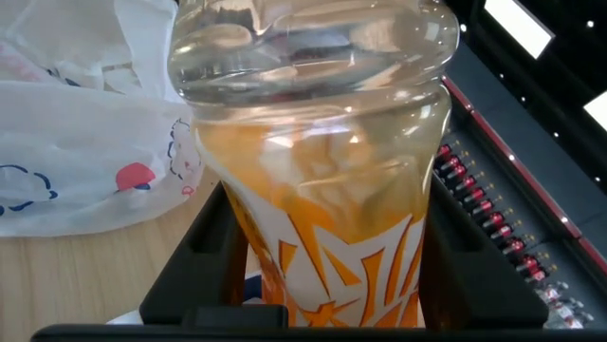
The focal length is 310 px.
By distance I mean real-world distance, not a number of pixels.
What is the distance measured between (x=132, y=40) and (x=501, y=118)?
2.13 m

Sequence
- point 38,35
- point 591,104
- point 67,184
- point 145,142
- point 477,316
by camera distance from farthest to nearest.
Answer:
point 591,104, point 38,35, point 145,142, point 67,184, point 477,316

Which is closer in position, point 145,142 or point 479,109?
point 145,142

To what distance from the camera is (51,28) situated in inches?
10.30

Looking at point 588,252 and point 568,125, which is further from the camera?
point 568,125

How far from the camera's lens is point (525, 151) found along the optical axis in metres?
1.80

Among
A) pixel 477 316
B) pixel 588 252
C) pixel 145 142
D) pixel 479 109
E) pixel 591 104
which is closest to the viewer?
pixel 477 316

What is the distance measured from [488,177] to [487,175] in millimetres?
15

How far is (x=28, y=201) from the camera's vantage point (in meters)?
0.15

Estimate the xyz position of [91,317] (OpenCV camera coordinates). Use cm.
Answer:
(-11.1, 7.5, 16.4)

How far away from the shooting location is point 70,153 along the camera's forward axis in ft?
0.56

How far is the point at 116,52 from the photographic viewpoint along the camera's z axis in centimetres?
31.4

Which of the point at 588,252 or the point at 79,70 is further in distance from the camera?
the point at 588,252

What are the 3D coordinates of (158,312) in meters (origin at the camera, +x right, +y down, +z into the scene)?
(-0.030, 0.029, 0.065)

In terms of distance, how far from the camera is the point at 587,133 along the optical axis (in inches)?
107.82

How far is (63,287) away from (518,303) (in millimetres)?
196

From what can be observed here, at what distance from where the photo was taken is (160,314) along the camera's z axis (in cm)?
6.5

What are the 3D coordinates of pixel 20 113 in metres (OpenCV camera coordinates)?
(-0.139, -0.030, 0.153)

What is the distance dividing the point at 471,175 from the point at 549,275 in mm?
621

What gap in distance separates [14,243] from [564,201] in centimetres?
216.6

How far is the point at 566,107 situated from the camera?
9.285 ft

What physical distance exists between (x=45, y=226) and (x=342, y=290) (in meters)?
0.16

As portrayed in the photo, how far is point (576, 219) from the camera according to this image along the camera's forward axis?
1.62 m
